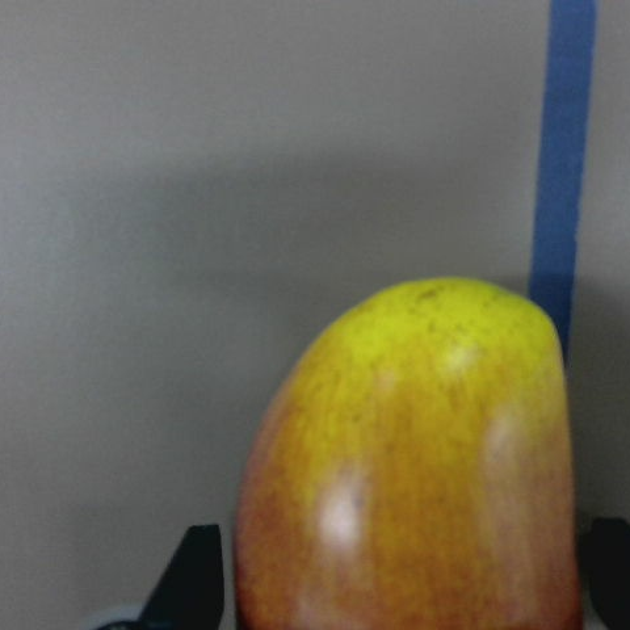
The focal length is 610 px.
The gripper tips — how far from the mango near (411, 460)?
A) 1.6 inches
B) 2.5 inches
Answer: B
